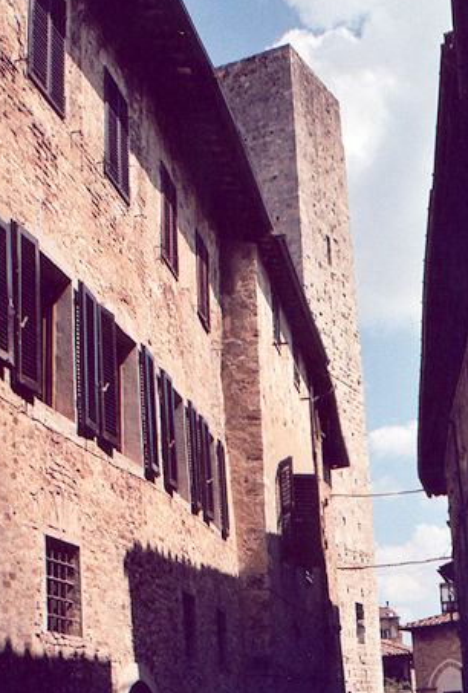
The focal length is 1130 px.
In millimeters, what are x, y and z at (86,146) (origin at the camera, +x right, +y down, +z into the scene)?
(-1353, -1832, 10505)

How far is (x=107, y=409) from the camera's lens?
10.1 metres

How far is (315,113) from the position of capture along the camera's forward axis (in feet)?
105

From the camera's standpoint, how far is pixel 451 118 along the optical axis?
11582 mm

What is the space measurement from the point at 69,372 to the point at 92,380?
1.35ft

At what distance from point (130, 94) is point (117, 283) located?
2511 millimetres

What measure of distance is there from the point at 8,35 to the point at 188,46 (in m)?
3.81

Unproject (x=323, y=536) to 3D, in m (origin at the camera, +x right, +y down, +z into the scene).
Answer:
(1.76, 3.74, 22.14)

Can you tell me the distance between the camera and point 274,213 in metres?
30.1

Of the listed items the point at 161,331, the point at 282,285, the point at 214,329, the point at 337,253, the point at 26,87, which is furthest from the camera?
the point at 337,253

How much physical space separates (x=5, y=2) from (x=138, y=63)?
12.3ft

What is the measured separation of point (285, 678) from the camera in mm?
15540

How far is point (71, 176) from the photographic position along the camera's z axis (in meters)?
9.97

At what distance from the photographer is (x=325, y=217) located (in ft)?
103

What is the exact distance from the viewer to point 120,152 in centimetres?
1163

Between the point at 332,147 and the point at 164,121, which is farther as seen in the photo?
the point at 332,147

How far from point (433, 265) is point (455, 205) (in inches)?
67.9

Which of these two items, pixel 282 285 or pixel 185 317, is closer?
pixel 185 317

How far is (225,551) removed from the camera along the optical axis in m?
14.2

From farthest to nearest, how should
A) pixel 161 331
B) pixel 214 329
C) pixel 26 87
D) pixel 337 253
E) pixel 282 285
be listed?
1. pixel 337 253
2. pixel 282 285
3. pixel 214 329
4. pixel 161 331
5. pixel 26 87

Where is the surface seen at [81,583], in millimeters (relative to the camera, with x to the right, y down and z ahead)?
(-1213, 1888, 8929)

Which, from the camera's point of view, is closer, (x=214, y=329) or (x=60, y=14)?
(x=60, y=14)

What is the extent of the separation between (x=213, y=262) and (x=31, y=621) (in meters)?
8.84
